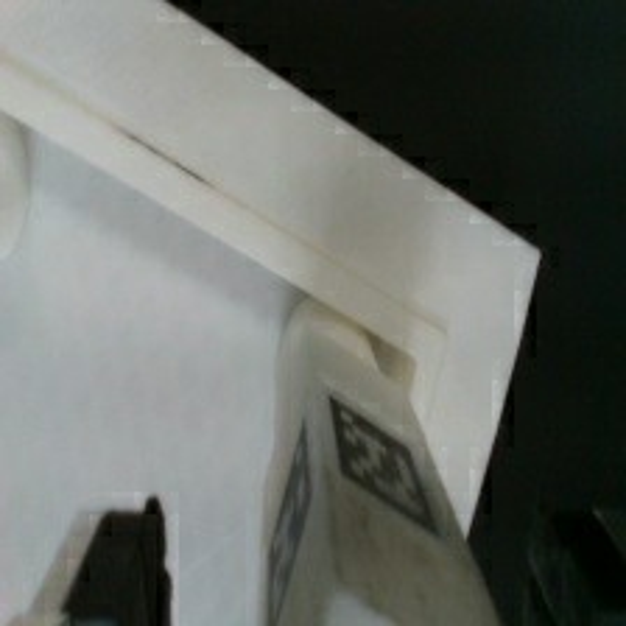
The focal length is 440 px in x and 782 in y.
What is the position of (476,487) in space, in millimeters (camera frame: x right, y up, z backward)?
(48, -30, -133)

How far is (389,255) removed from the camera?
12.1 cm

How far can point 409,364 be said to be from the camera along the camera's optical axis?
0.415 feet

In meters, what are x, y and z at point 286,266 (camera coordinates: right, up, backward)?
(-0.008, 0.006, -0.119)

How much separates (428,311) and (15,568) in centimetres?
14.8

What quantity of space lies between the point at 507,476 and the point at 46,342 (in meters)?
0.160

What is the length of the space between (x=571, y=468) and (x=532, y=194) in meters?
0.061

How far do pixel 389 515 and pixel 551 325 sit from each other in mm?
106

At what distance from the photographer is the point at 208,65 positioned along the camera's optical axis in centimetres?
11.0

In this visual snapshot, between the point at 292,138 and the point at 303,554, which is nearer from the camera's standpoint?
the point at 303,554

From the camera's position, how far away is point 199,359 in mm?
147

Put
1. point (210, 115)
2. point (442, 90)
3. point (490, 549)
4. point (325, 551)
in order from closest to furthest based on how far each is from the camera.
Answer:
1. point (325, 551)
2. point (210, 115)
3. point (442, 90)
4. point (490, 549)

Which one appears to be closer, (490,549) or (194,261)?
(194,261)

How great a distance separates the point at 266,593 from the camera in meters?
0.090

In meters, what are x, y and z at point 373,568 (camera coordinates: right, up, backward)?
(0.008, -0.021, -0.064)

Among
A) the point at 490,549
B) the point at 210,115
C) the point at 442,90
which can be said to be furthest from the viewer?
the point at 490,549

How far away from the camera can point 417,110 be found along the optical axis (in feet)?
0.464

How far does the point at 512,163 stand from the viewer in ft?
0.479

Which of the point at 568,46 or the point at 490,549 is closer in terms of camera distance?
the point at 568,46

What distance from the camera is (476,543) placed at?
165mm

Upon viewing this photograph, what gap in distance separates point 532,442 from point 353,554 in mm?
121

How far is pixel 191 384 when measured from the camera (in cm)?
14.8

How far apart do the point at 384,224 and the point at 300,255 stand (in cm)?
2.3
